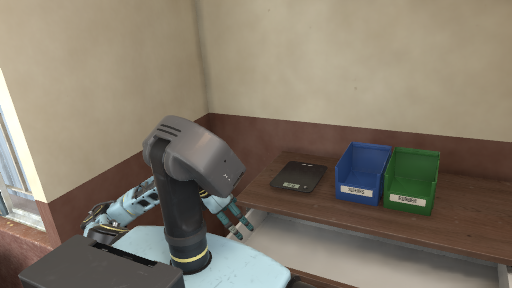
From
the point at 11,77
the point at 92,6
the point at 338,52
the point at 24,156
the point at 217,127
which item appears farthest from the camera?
the point at 217,127

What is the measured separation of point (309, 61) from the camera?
147.5 cm

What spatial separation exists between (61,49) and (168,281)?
36.72 inches

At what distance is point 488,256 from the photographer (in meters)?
0.983

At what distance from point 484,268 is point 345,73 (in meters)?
0.804

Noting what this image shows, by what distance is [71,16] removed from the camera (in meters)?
1.100

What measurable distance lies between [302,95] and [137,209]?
0.861m

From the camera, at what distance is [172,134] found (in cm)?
49.9

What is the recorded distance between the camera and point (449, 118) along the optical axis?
4.327ft

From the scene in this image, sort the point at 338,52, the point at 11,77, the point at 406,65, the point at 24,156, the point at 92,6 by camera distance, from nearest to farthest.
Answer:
the point at 11,77
the point at 24,156
the point at 92,6
the point at 406,65
the point at 338,52

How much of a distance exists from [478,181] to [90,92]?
1378 mm

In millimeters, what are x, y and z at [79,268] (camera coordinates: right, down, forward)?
(-211, 149, 439)

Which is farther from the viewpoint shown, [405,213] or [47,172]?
[405,213]

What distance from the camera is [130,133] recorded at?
136.5cm

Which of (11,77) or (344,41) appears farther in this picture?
(344,41)

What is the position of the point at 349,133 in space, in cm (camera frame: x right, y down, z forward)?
(38.6, -4.3, 151.5)

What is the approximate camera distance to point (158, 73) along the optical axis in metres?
1.459

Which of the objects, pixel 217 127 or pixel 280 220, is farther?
pixel 217 127

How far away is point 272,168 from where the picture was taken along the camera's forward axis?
1.535 m

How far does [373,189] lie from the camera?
3.944 feet

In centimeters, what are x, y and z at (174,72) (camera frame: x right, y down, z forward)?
(-34.2, -30.0, 154.4)

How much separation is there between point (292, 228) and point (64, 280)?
3.428 feet

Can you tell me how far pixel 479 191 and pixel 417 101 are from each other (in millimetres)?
374
